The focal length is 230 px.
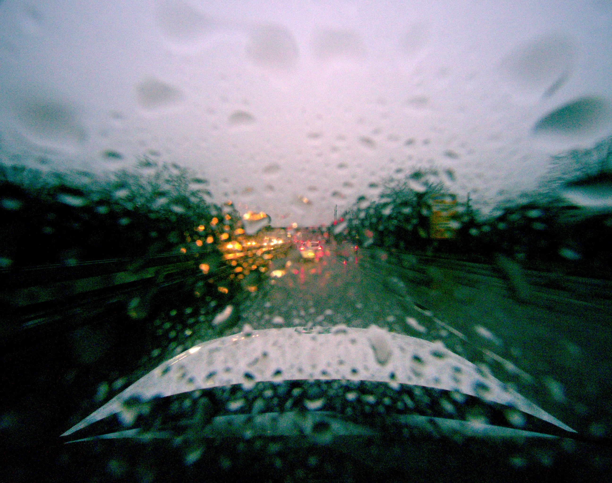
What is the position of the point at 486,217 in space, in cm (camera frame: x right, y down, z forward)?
(1548, -200, 2006)

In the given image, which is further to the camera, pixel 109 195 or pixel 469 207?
pixel 109 195

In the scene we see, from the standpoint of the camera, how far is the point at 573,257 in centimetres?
1408

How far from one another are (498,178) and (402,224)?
27.3ft

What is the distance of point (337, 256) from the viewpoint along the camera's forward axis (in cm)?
2364

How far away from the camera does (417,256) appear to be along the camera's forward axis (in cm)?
2202

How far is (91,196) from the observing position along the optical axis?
22.5m

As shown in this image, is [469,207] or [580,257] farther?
[469,207]

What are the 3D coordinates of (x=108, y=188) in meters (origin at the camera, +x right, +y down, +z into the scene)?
(-22.33, -5.69, 25.39)

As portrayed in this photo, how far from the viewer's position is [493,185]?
64.3 ft

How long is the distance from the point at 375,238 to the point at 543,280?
41.7 metres

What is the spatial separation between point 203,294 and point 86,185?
88.1ft

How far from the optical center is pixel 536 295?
5.98 meters

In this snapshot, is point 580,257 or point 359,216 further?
point 359,216

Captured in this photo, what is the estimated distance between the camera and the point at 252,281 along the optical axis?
812 centimetres

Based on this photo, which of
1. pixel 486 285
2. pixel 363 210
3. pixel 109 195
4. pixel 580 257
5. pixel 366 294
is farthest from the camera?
pixel 363 210

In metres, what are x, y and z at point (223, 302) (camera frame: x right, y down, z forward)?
(-2.02, 1.43, 5.32)

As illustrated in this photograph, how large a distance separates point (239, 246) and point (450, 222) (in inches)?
1115

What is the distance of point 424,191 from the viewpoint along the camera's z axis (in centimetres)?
2161

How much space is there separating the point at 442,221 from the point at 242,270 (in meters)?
19.1

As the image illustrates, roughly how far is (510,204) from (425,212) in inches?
273

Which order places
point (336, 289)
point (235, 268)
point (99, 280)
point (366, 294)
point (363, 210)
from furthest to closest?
point (363, 210), point (235, 268), point (336, 289), point (366, 294), point (99, 280)

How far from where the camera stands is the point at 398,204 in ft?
73.8
